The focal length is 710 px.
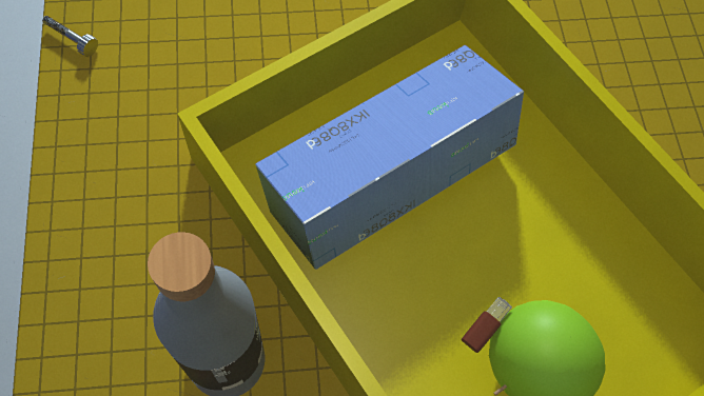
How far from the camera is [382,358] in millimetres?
552

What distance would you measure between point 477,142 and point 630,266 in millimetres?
167

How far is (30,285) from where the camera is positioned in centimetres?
56.0

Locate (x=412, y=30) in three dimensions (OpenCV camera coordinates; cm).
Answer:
(5.5, -15.2, 64.9)

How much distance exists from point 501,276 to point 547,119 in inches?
6.30

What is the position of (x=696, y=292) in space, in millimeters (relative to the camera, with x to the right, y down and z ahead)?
(283, 78, 592)

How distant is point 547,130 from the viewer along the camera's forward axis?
2.124 ft

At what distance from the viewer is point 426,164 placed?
0.553 meters

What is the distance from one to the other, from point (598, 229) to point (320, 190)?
249 mm

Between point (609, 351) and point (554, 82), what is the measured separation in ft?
0.747

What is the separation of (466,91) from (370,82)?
4.48 inches

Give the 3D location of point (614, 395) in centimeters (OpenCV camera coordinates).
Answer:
(20.3, 15.2, 55.3)

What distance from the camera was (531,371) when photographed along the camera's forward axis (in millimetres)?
485

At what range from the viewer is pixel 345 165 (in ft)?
1.762

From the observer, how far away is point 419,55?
0.672 m

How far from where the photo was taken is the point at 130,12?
675 mm

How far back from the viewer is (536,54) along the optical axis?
618 mm
